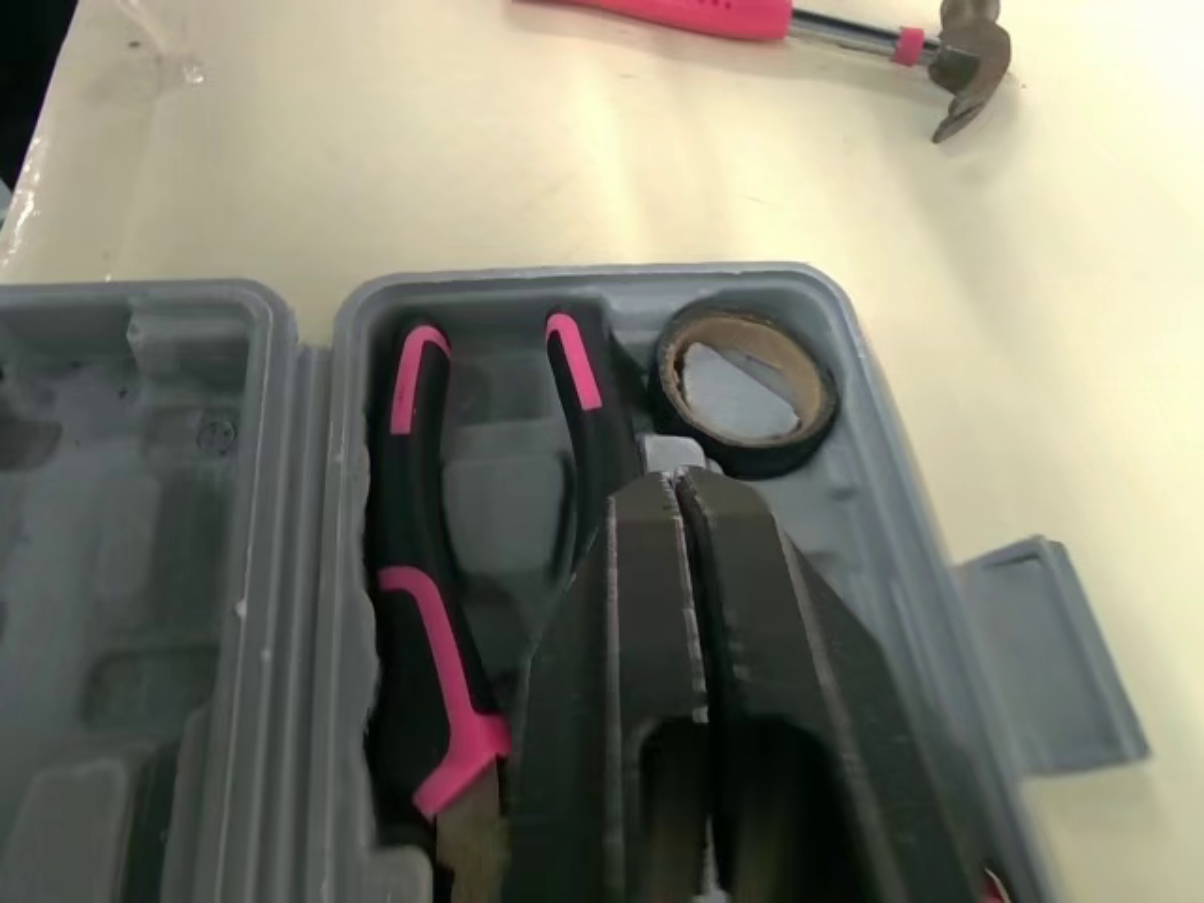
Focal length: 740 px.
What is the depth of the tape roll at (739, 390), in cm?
15.9
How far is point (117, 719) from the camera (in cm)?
12.1
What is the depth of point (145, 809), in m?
0.12
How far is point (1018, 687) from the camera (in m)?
0.14
